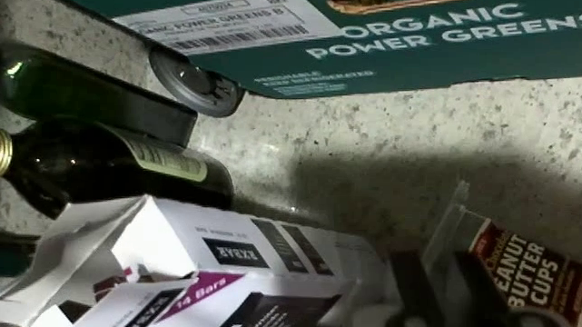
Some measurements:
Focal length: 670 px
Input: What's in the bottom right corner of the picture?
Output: It's a package labelled peanut butter cups.
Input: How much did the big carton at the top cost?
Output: I can't tell what it cost from the photo.
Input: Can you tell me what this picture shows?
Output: A speckled pale surface holds dark glass bottles on the left, a teal Organic Power Greens box at the top, white RXBAR packaging at the bottom and a peanut butter cups package at the lower right.
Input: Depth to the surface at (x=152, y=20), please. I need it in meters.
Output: 0.452
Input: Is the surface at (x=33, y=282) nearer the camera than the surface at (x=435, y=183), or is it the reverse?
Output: surface at (x=33, y=282)
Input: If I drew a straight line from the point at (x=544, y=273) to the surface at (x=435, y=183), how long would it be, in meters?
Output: 0.158
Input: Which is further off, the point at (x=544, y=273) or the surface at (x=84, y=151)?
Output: surface at (x=84, y=151)
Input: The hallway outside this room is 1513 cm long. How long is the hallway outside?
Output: 1513 cm
